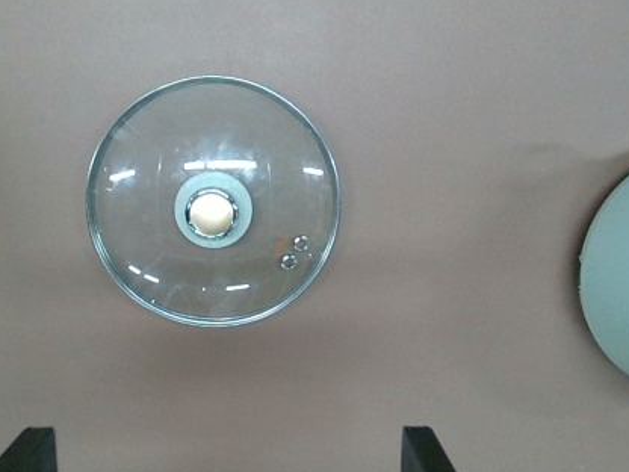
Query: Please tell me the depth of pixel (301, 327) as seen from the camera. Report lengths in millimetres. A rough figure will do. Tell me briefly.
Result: Pixel (301, 327) is at a depth of 587mm.
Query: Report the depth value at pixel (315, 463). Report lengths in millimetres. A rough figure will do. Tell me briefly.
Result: The camera's distance to pixel (315, 463) comes out to 614mm.
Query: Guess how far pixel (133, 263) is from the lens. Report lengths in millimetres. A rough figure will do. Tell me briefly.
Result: Pixel (133, 263) sits 554mm from the camera.
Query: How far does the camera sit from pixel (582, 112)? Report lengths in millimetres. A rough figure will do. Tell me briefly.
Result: The z-distance from the camera to pixel (582, 112) is 580mm.
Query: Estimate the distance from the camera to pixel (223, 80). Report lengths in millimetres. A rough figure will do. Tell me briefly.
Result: Looking through the camera, pixel (223, 80) is about 533mm away.
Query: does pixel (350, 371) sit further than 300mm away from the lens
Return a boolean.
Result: true
